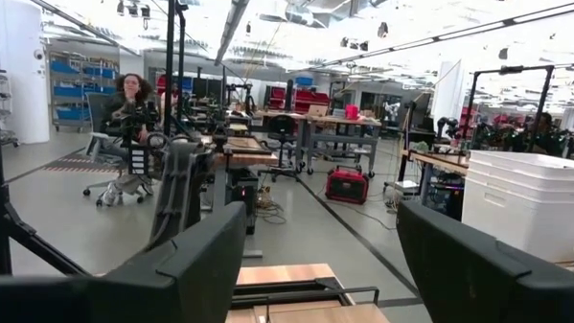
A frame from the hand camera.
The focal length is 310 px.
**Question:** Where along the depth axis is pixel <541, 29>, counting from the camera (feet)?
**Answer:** Measured from the camera, pixel <541, 29> is 14.5 feet away.

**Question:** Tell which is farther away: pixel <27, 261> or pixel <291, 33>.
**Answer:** Measured from the camera, the farther of pixel <27, 261> and pixel <291, 33> is pixel <291, 33>.

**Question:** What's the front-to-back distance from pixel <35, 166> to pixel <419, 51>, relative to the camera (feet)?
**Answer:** Pixel <419, 51> sits deeper in the scene than pixel <35, 166>, by 2.9 feet.

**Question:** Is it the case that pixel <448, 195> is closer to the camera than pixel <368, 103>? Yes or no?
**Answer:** yes

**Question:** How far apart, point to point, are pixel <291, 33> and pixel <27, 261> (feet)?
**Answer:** The distance separating pixel <291, 33> and pixel <27, 261> is roughly 16.0 feet.

